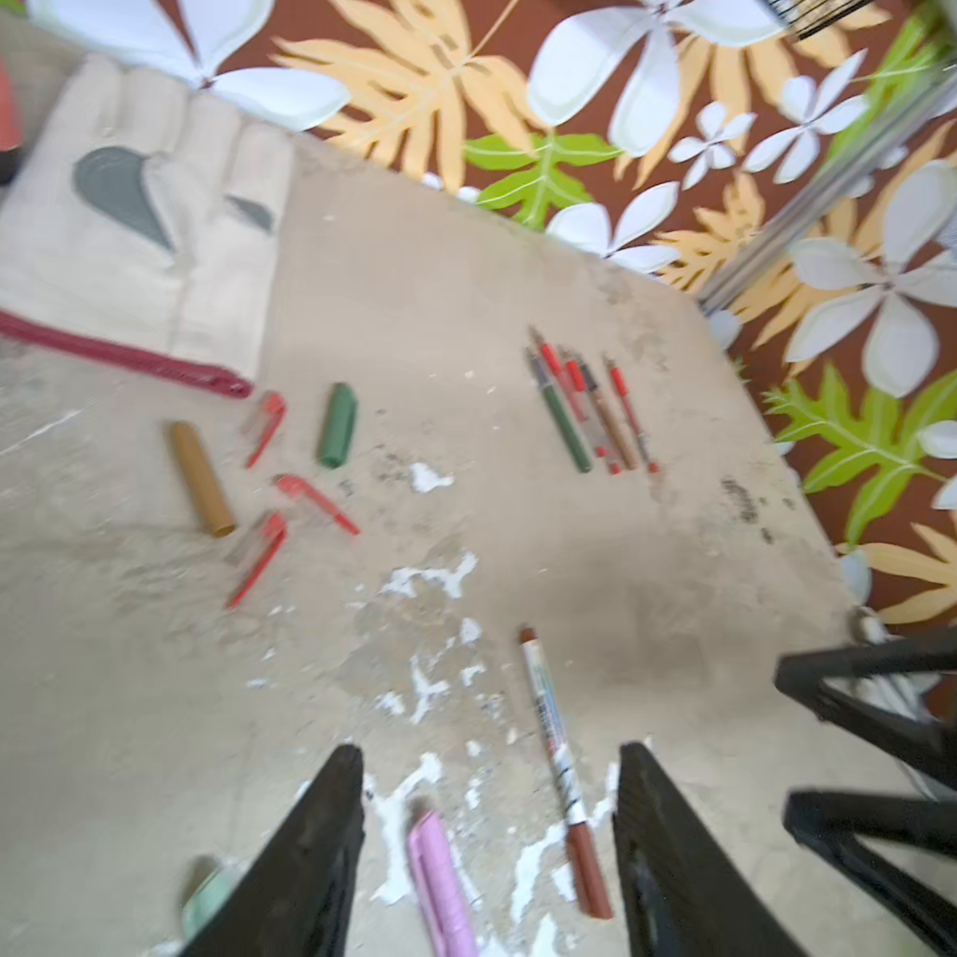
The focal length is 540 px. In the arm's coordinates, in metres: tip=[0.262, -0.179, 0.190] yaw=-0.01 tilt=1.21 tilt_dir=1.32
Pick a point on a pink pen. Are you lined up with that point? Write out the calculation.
Pink pen: at (436, 878)
Spot straight below the gripper: (249, 862)
Gap right in the picture: about 0.080 m
Gap up in the picture: about -0.003 m
Picture right, in the arm's axes = (cos(yaw), sin(yaw)) = (cos(-0.01), sin(-0.01)) = (1.000, -0.010)
Picture up, in the arm's axes = (-sin(yaw), cos(yaw)) = (0.010, 1.000)
Move = gap right * picture right + gap up * picture up = 0.080 * (1.000, -0.010) + (-0.003) * (0.010, 1.000) = (0.080, -0.004) m
Goal = tip + move = (0.262, -0.179) + (0.080, -0.004) = (0.342, -0.183) m
Distance to move = sqrt(0.080^2 + (-0.004)^2) = 0.080 m
Lined up (within 0.02 m)? 0.080 >= 0.02, so no
